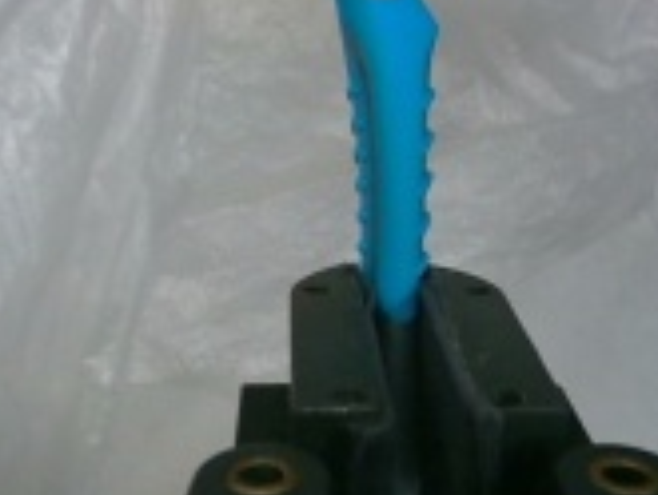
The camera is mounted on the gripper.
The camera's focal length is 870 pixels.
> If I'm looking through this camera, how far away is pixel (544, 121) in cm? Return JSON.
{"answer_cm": 28.8}
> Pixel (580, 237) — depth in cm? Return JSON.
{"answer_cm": 26.6}
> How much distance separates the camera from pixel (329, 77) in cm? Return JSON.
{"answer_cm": 28.2}
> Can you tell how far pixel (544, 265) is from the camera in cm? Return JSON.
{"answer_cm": 25.9}
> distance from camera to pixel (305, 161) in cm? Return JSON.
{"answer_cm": 26.5}
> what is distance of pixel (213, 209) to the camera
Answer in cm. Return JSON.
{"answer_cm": 25.1}
